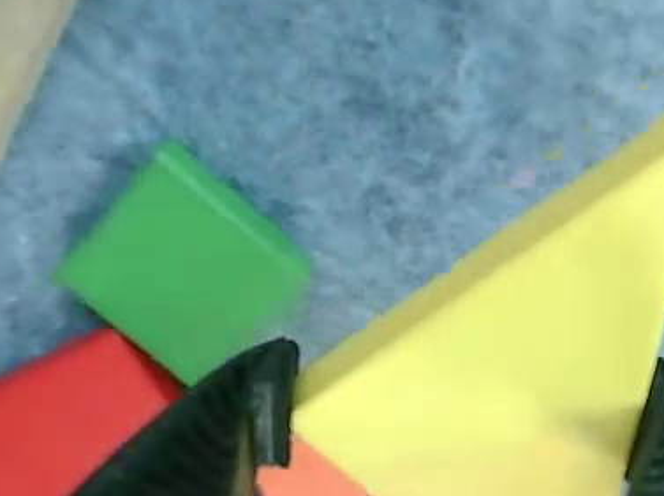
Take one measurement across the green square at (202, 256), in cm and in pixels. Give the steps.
Physical size: about 3.5 cm
Edge pixels: (132, 339), (248, 203)
Size in the image = sqrt((248 - 132)^2 + (339 - 203)^2) = 179 px
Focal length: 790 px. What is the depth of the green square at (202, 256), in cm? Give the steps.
Depth = focal length * physical size / size in the image = 790 * 3.5 / 179 = 15.4 cm
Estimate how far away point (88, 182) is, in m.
0.15
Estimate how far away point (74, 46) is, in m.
0.14
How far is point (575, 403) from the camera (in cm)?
10.8
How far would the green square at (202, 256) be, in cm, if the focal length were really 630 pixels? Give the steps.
Depth = focal length * physical size / size in the image = 630 * 3.5 / 179 = 12.3 cm
